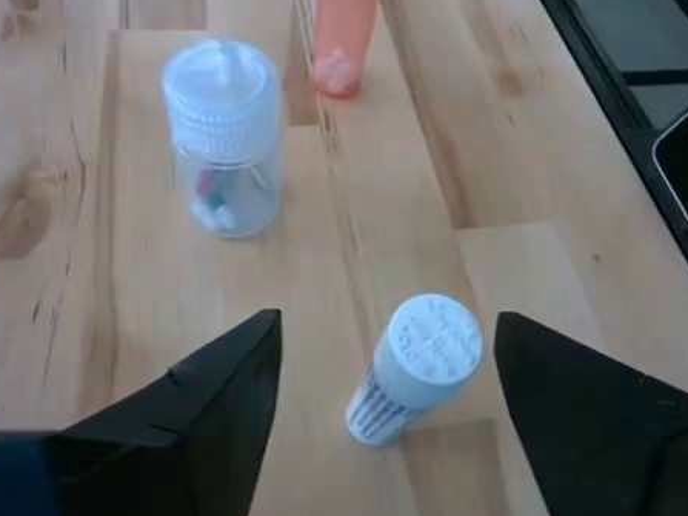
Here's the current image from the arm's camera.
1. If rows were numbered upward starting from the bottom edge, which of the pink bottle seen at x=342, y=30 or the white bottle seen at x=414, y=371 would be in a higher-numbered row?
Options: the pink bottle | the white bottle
the pink bottle
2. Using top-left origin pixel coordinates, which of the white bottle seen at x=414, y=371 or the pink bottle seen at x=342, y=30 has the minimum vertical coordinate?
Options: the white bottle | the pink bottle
the pink bottle
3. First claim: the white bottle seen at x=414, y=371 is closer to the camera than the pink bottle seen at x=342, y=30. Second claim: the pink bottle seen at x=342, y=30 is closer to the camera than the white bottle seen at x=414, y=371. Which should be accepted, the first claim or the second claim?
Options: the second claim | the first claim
the first claim
